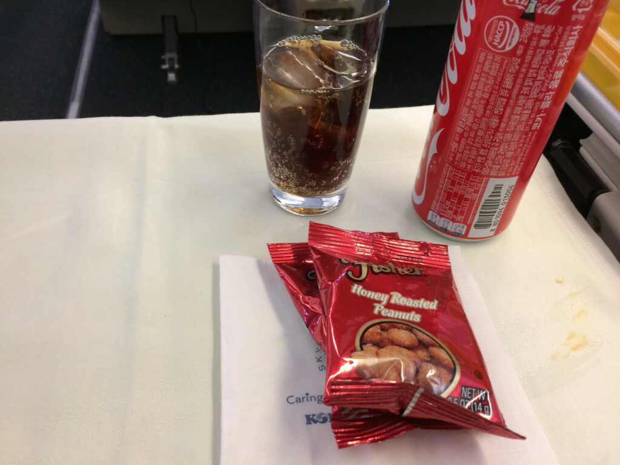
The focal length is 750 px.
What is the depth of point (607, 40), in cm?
38.3
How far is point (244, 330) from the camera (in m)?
0.31
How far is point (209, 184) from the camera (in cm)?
38.8
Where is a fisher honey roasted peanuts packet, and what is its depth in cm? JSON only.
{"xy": [399, 332], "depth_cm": 29.3}
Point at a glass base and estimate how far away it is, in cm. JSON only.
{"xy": [307, 202], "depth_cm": 37.0}
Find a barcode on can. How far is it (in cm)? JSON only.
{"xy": [491, 206], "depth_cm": 34.3}
